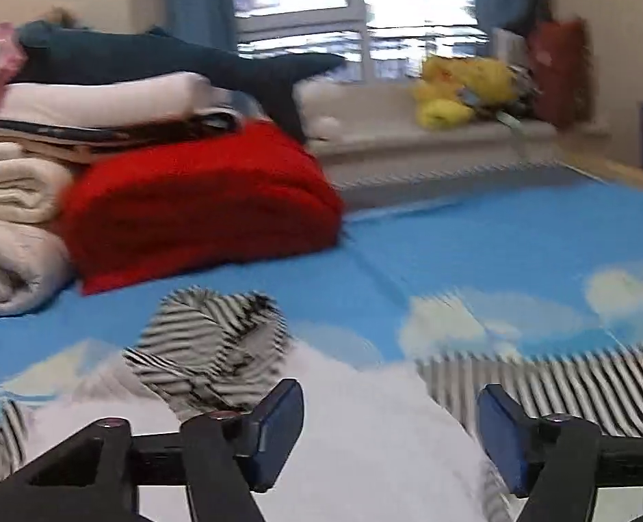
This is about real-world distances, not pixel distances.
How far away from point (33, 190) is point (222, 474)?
1.10m

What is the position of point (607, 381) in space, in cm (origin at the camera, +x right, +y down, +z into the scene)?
(32.1, 13.8, 50.6)

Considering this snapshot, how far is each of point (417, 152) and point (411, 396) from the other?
43.13 inches

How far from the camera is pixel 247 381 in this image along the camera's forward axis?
2.040ft

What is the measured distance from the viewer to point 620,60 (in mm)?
1402

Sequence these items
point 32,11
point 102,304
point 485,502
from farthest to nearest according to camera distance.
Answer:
point 32,11 > point 102,304 > point 485,502

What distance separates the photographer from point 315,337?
0.73m

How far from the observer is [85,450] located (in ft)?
0.27

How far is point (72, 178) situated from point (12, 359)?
0.44m

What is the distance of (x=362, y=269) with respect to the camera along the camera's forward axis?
0.93 meters

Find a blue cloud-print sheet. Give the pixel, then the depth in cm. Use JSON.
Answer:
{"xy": [534, 239], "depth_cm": 94.7}

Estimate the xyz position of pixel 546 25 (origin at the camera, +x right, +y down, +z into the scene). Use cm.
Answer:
(75.7, -83.3, 152.5)

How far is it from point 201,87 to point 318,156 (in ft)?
1.73

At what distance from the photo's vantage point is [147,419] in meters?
0.57

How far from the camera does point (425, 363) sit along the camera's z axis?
612 millimetres

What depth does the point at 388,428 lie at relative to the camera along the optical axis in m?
0.50

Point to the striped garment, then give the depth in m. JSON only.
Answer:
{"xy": [370, 430], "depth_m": 0.506}

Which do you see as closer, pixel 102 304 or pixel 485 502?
pixel 485 502

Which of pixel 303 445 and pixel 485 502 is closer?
pixel 485 502
